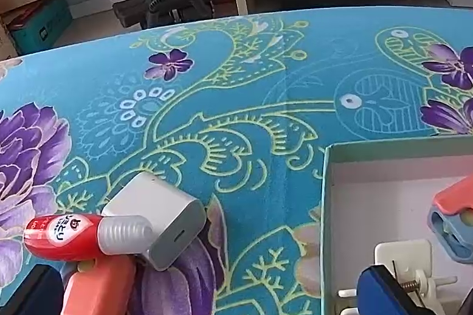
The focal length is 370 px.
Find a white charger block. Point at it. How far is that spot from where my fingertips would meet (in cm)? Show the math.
Where the fingertips would meet: pixel (210, 267), depth ≈ 12.9 cm
White charger block: pixel (177, 217), depth ≈ 18.7 cm
Ahead = object depth − fingertip depth = 18.7 − 12.9 = 5.8 cm
Right of the fingertips ≈ -1.6 cm
Down from the fingertips ≈ -1.0 cm
Distance = √(ahead² + right² + down²) = √(5.8² + (-1.6)² + (-1.0)²) = 6.1 cm
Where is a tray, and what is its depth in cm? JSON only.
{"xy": [390, 178], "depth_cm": 19.3}
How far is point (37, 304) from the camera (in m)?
0.091
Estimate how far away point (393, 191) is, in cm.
18.9
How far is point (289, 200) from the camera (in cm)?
20.6
